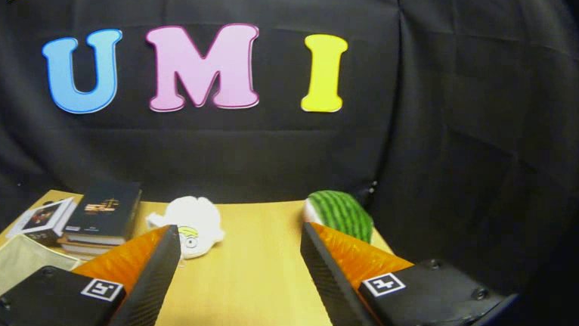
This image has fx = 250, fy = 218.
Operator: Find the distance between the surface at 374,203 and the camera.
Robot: 113.0 cm
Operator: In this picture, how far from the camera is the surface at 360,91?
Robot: 89.2 cm
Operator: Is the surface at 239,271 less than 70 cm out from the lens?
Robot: yes
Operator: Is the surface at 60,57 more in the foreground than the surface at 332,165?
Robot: yes
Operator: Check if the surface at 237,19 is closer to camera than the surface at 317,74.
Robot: yes
